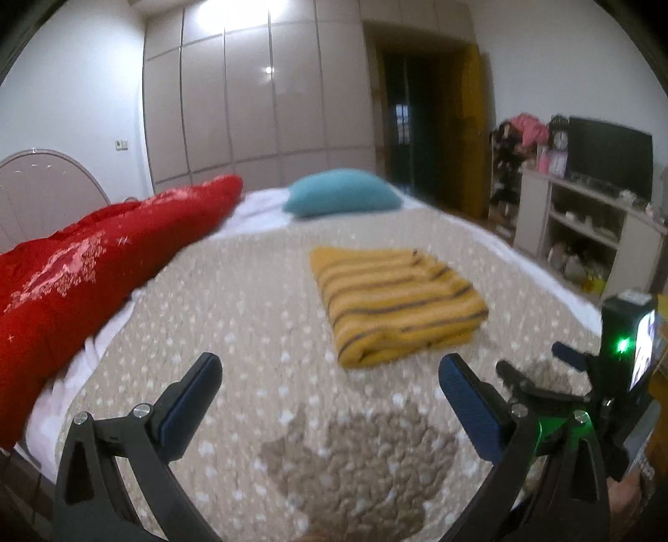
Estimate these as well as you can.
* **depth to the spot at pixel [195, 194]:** 85.0 centimetres.
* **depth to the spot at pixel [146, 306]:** 41.6 centimetres.
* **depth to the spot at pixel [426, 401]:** 22.8 centimetres.
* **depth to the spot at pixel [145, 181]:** 174.5 centimetres.
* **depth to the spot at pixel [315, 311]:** 39.3 centimetres.
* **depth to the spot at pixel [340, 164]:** 214.5 centimetres.
